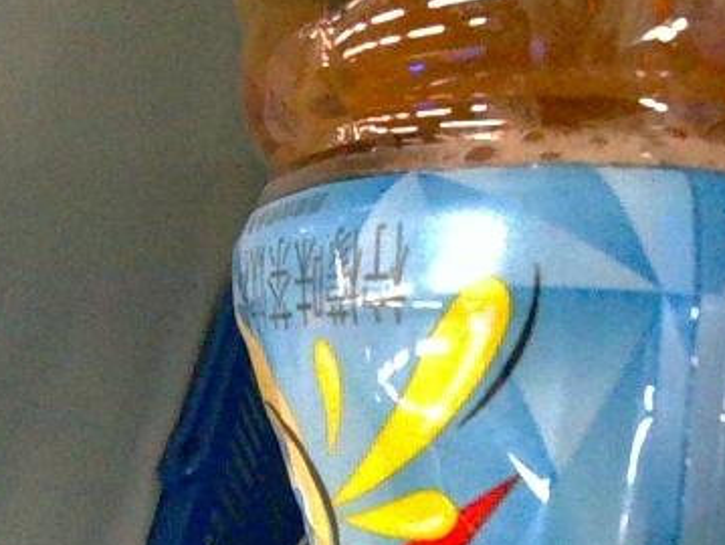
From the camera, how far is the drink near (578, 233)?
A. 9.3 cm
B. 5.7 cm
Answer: B
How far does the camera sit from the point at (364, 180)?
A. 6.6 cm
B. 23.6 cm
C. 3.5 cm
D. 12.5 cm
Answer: A
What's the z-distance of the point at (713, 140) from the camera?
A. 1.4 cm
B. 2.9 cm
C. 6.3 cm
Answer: C
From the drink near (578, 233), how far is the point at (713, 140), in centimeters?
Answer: 1.6 cm
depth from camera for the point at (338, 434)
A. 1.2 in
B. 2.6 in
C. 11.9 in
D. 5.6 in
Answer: B
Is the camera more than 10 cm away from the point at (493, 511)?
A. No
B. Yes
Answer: A
